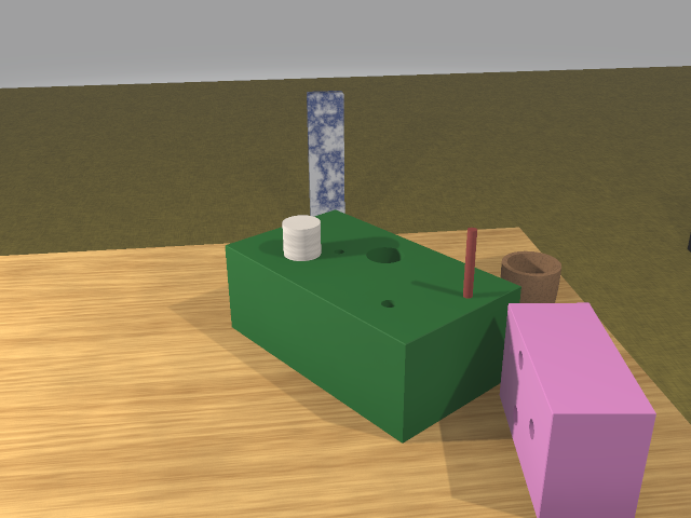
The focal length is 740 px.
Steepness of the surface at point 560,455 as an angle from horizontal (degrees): 90
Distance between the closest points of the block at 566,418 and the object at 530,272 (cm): 11.3
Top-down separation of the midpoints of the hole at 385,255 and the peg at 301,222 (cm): 6.3
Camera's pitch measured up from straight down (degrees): 65
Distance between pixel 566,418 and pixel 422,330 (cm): 10.7
